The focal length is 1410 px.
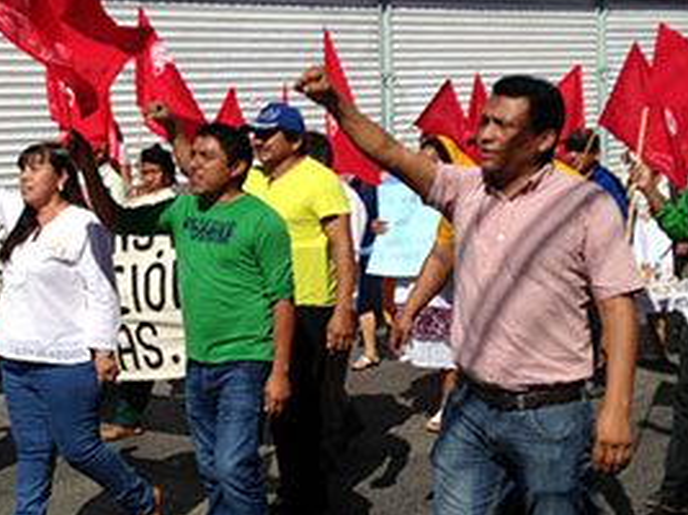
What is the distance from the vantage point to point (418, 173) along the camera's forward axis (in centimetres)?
407

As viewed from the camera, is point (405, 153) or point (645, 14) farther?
point (645, 14)

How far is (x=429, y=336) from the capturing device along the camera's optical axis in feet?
26.3

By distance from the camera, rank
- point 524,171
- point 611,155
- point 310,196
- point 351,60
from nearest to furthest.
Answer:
point 524,171, point 310,196, point 351,60, point 611,155

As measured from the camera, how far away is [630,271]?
3888mm

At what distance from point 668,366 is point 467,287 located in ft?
20.4

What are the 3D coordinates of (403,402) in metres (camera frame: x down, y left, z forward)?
(0.90, -0.36, 8.81)

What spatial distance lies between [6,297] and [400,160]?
2072 millimetres

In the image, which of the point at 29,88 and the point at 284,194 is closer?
the point at 284,194

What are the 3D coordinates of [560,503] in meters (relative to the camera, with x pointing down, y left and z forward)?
(0.66, -0.58, 3.86)

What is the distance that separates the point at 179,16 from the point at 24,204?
337 inches

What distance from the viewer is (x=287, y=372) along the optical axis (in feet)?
16.4

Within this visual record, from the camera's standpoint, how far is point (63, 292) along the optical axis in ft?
17.6

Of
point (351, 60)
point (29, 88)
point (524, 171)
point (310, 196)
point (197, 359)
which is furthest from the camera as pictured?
point (351, 60)

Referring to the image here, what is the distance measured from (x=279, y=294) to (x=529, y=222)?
1366mm

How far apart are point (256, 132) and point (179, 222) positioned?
1026 mm

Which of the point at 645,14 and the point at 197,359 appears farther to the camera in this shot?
the point at 645,14

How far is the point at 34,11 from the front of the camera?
19.3 feet

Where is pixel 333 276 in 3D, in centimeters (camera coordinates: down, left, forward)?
(8, 5, 611)

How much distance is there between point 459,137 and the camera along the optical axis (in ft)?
34.7

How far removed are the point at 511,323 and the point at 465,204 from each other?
38 centimetres

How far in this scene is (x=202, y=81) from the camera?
1403 cm

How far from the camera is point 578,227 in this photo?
3883 mm
